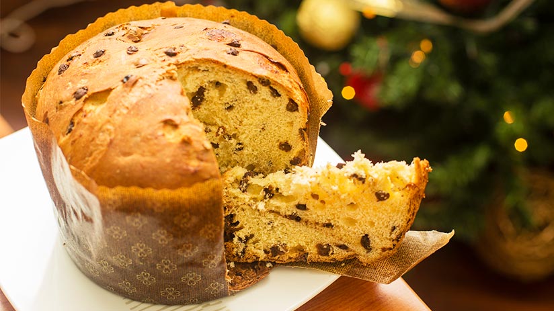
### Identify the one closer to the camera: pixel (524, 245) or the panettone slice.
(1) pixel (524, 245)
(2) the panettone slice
2

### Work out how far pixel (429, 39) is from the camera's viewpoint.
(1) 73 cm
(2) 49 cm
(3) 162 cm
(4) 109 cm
1

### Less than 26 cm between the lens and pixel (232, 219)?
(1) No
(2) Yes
1

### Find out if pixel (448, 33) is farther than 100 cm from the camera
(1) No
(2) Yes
1

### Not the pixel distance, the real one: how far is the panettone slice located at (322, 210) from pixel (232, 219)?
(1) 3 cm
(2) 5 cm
2

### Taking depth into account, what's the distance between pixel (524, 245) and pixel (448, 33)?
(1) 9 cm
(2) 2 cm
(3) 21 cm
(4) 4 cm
3

